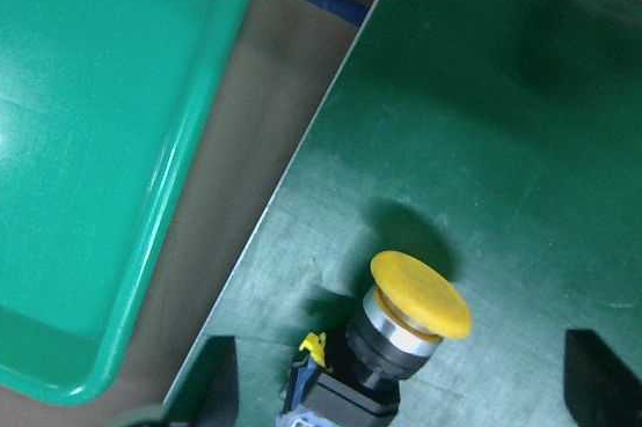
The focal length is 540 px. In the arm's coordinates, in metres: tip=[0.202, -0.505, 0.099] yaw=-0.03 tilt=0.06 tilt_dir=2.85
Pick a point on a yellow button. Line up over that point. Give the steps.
Yellow button: at (409, 284)
Spot straight below the gripper: (395, 320)
Gap right in the image ≈ 0.005 m
Gap up in the image ≈ 0.011 m
Image right, in the arm's axes = (cos(yaw), sin(yaw)) = (cos(-0.03), sin(-0.03)) = (1.000, -0.030)
Image up, in the arm's axes = (-sin(yaw), cos(yaw)) = (0.030, 1.000)
Move = gap right * image right + gap up * image up = 0.005 * (1.000, -0.030) + 0.011 * (0.030, 1.000) = (0.005, 0.011) m
New position = tip + move = (0.202, -0.505) + (0.005, 0.011) = (0.207, -0.494) m
Length of the move = sqrt(0.005^2 + 0.011^2) = 0.012 m
Already lined up (within 0.02 m)? 0.012 < 0.02, so yes
